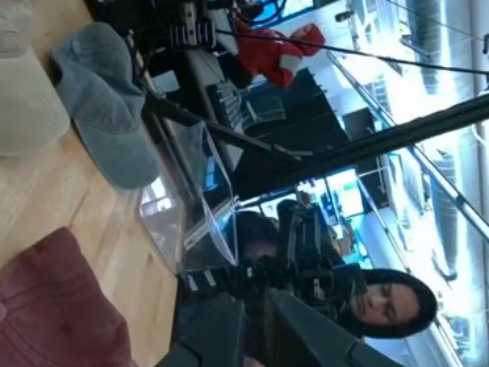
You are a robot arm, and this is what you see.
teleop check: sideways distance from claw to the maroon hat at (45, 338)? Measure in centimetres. 13.5 cm left
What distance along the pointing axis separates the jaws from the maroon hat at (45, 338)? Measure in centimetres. 17.4 cm
